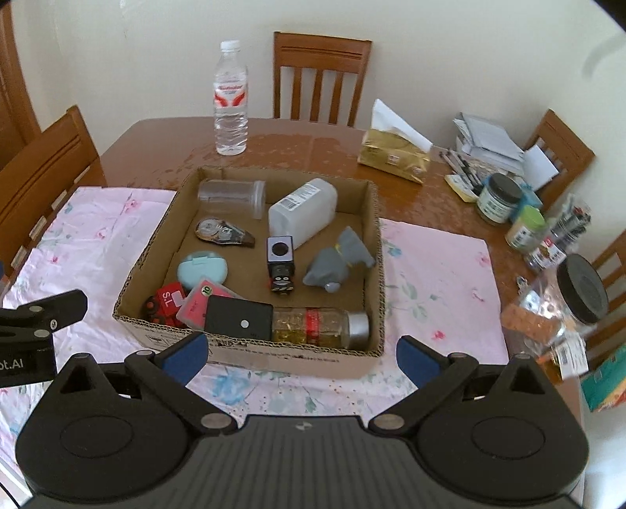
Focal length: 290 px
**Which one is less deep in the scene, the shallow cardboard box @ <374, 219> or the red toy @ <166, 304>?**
red toy

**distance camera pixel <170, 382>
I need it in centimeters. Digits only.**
6.7

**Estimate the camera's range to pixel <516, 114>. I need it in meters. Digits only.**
1.050

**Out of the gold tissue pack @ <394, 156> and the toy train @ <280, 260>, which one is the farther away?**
gold tissue pack

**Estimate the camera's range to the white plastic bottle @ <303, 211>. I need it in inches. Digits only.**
13.2

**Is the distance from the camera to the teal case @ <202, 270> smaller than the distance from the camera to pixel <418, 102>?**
Yes.

